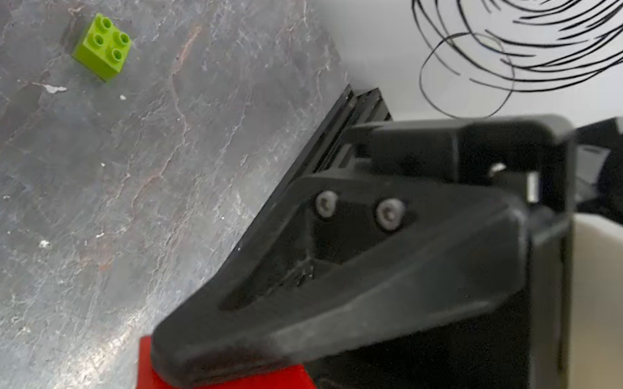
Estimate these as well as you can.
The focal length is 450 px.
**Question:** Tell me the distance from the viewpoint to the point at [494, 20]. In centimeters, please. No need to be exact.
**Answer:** 62

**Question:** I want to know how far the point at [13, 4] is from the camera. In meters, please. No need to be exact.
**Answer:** 0.27

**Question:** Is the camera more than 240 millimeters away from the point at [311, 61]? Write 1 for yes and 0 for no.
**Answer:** 1

